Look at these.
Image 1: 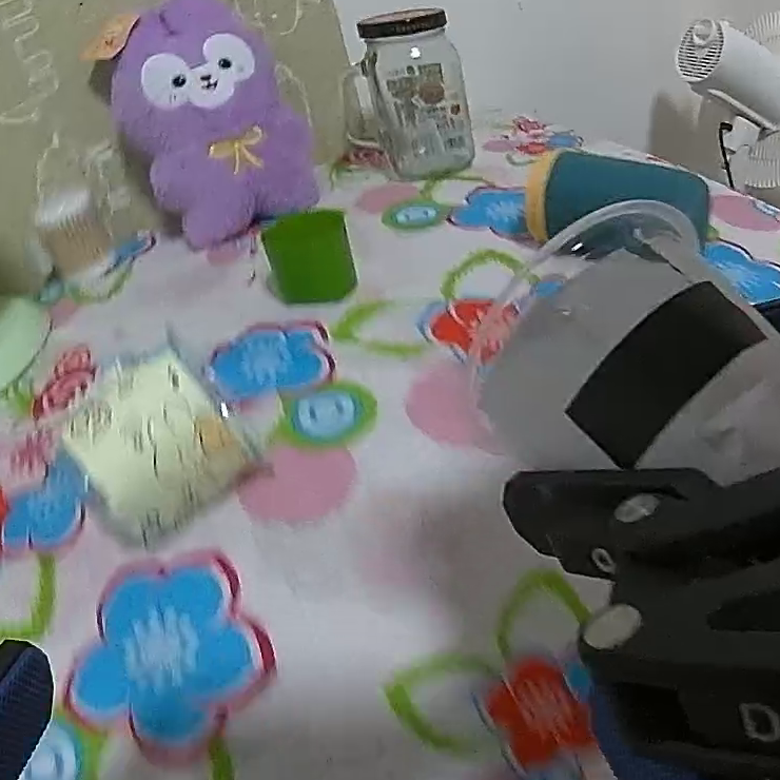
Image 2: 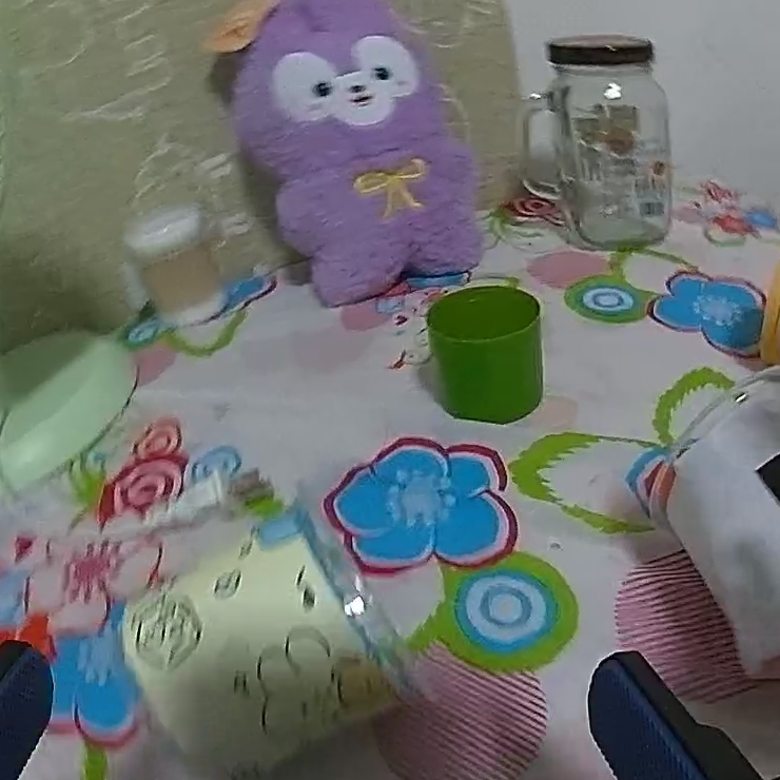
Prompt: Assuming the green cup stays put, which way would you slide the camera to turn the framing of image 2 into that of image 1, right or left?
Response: right

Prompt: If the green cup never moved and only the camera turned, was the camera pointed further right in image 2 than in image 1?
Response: no

